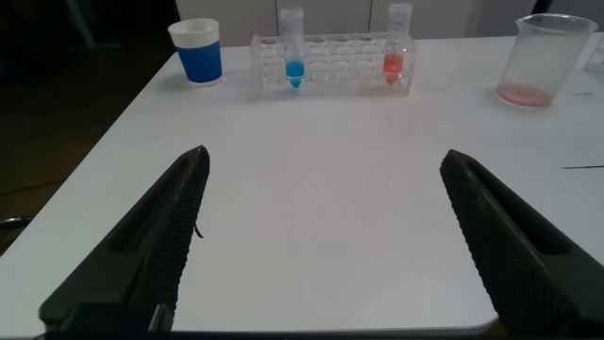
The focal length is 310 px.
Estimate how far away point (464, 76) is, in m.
0.504
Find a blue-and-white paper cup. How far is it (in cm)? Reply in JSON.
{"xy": [193, 33], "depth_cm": 45.0}
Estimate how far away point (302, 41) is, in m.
0.436
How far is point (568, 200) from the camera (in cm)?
29.6
